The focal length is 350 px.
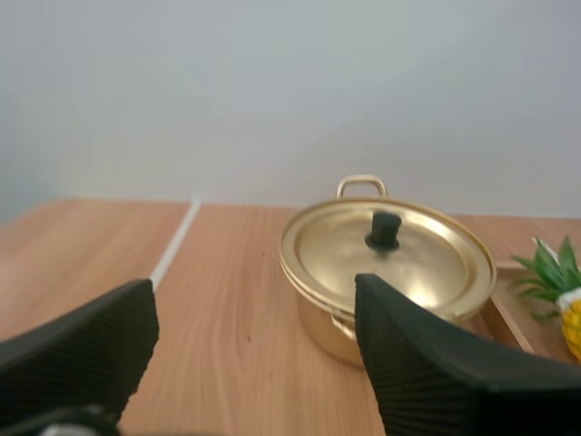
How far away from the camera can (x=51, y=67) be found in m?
0.424

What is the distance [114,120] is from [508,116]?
49.6 cm

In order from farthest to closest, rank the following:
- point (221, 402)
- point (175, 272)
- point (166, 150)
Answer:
point (166, 150)
point (175, 272)
point (221, 402)

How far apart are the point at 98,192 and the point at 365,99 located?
0.391 meters

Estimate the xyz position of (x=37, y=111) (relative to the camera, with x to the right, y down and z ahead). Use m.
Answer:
(-0.335, -0.137, 0.451)

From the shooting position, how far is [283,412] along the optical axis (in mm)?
239

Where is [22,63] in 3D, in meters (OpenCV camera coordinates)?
(-0.332, -0.186, 0.422)

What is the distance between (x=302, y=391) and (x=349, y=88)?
331 mm

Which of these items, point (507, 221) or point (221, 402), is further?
point (507, 221)

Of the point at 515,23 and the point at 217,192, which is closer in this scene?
the point at 515,23

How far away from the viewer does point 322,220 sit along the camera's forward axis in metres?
0.330

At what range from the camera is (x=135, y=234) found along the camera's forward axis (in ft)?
1.411

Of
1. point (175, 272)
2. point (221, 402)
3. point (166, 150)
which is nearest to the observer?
point (221, 402)

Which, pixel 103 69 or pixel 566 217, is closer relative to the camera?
pixel 103 69

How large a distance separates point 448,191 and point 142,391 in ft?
1.393

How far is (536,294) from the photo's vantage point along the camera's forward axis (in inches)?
12.40

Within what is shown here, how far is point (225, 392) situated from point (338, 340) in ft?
0.291

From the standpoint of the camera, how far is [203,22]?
393 mm

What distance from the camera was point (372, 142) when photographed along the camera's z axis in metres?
0.454

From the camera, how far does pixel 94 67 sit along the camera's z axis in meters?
0.422

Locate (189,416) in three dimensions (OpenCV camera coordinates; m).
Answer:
(-0.072, 0.134, 0.234)

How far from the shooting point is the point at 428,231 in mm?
322

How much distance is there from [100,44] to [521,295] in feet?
1.743
